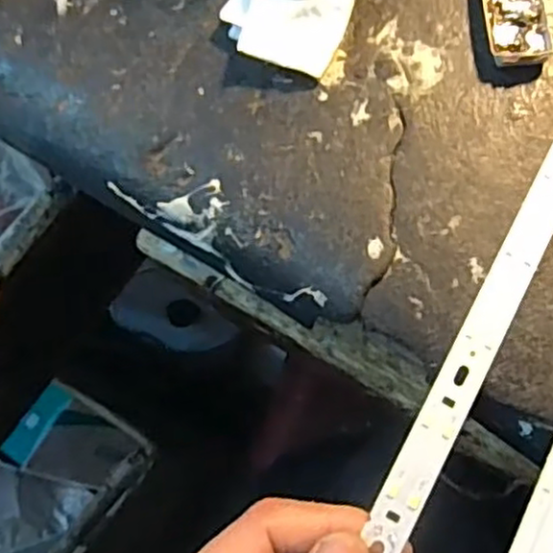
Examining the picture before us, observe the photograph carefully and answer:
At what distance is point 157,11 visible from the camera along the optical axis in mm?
298

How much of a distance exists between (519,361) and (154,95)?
17.9 centimetres

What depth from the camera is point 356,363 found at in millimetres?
326

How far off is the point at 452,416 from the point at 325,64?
145mm

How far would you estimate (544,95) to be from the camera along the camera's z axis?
260 millimetres

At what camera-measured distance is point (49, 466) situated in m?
0.768

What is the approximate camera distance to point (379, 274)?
0.840 ft

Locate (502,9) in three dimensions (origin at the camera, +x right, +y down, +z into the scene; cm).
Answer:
(9.4, -11.2, 26.2)

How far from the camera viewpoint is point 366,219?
26.0 cm

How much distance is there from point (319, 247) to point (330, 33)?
88 mm

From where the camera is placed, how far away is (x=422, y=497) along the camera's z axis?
24.5 centimetres

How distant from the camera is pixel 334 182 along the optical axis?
10.45 inches

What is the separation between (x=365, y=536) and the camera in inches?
9.67

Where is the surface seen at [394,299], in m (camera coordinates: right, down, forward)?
(0.045, 0.008, 0.255)

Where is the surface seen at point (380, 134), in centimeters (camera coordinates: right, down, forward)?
(4.2, -5.7, 26.6)
